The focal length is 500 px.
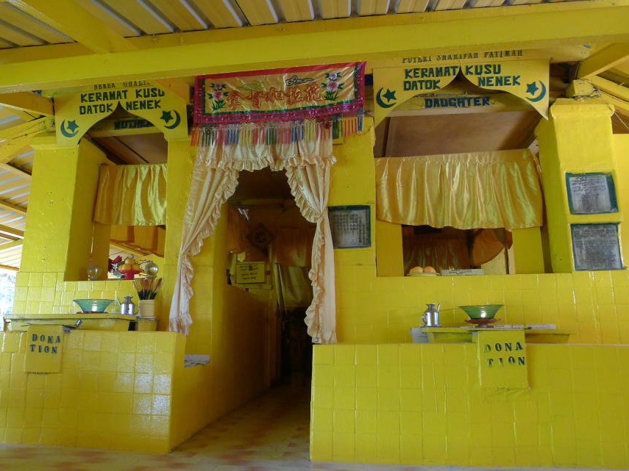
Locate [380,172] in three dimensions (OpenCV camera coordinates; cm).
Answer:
(87, -83, 663)

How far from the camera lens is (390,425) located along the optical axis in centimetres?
400

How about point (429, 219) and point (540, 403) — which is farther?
point (429, 219)

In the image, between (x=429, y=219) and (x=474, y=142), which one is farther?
(x=474, y=142)

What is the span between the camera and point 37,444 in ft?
14.1

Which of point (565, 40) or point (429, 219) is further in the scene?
point (429, 219)

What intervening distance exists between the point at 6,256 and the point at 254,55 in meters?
11.4

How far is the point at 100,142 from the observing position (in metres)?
7.37

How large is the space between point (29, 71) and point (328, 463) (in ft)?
13.8

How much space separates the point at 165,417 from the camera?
13.9 ft

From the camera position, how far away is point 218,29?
16.0 feet

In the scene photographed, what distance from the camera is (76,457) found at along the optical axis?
391 centimetres

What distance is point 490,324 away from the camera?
16.6 ft

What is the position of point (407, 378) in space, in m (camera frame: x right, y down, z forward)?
(0.75, 1.16, 4.08)

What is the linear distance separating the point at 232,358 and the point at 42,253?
2754mm

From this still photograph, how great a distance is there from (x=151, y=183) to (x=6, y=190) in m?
3.85

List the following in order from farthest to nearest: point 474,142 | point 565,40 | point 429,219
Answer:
point 474,142
point 429,219
point 565,40

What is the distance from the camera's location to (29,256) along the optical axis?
244 inches

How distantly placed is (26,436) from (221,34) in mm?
4086

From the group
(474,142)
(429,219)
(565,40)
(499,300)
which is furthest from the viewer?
(474,142)

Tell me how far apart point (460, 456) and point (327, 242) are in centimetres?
257

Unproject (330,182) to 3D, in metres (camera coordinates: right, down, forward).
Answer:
(0.19, -0.63, 5.96)

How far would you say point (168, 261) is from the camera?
5.91m
